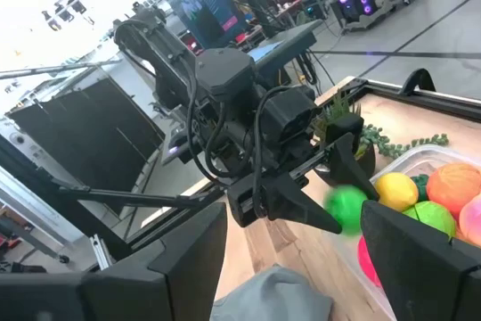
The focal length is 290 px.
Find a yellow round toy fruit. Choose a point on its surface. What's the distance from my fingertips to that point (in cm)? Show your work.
Where the fingertips would meet: pixel (295, 211), depth ≈ 10.9 cm
Yellow round toy fruit: pixel (395, 186), depth ≈ 29.6 cm
Forward = object depth - fingertip depth = 29.6 - 10.9 = 18.7 cm
Right of the fingertips ≈ 12.1 cm
Down from the fingertips ≈ 0.7 cm
Total distance = sqrt(forward^2 + right^2 + down^2) = sqrt(18.7^2 + 12.1^2 + 0.7^2) = 22.3 cm
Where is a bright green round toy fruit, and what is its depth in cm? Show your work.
Location: (344, 200)
Opposite edges: (341, 225), (348, 186)
Apparent size = sqrt((348 - 341)^2 + (225 - 186)^2) = 40 px
Real size ≈ 3.9 cm
Distance = focal length * real size / apparent size = 290 * 3.9 / 40 = 28.3 cm
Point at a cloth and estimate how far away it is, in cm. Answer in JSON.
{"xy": [277, 297], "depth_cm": 32.1}
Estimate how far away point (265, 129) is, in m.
0.29
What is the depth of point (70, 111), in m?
4.07
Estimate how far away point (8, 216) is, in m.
3.77
